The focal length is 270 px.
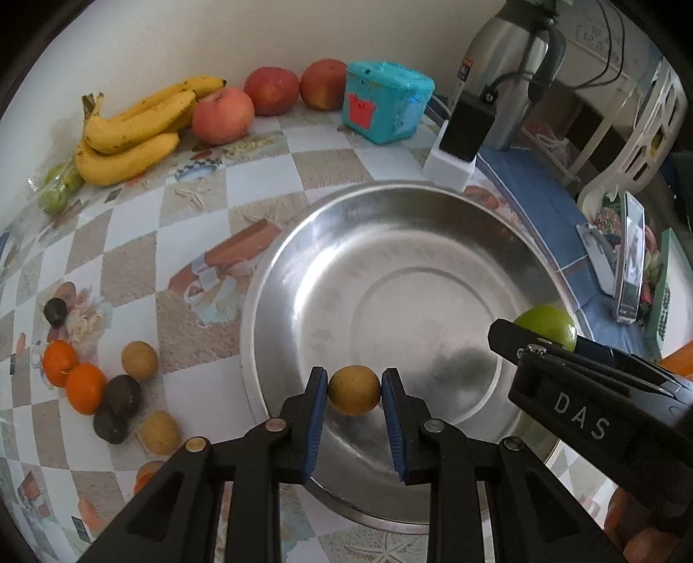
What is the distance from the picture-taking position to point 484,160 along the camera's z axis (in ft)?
0.941

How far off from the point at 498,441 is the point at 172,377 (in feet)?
0.733

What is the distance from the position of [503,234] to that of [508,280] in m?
0.039

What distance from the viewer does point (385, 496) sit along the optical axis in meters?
0.114

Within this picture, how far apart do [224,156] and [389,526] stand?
32.9 cm

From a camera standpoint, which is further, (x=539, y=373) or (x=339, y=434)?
(x=339, y=434)

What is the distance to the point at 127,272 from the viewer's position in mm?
161

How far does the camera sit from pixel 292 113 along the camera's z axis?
27.9 centimetres

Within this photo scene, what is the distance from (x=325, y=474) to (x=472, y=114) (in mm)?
288

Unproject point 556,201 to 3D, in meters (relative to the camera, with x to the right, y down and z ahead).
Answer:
(0.304, -0.153, 0.286)

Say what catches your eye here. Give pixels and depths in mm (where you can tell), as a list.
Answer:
- teal box [385, 101]: 208 mm
- wide steel bowl [302, 269]: 167 mm
- steel flask [502, 65]
- small round tan fruit [354, 391]: 116 mm
- green oval fruit [546, 325]: 120 mm

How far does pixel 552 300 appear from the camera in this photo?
0.172m

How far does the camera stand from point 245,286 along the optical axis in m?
0.171

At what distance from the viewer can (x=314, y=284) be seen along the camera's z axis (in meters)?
0.173

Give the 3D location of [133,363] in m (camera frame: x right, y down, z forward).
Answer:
(-0.133, 0.036, 0.119)

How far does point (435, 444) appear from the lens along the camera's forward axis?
0.069m

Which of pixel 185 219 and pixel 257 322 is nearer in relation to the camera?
pixel 257 322
